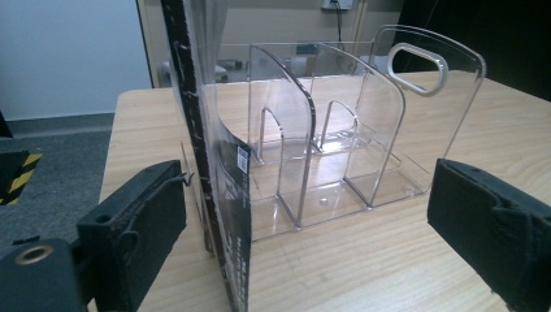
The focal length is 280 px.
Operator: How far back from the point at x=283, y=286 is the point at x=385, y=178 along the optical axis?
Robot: The point at x=385, y=178 is 115 millimetres farther back.
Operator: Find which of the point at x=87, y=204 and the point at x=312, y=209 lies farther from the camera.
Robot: It's the point at x=87, y=204.
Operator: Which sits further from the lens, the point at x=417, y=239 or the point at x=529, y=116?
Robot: Looks like the point at x=529, y=116.
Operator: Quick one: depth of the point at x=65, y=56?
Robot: 1294 millimetres, roughly.
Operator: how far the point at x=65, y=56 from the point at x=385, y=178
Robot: Looks like 1546 millimetres.
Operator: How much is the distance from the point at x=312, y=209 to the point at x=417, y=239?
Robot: About 98 millimetres apart.
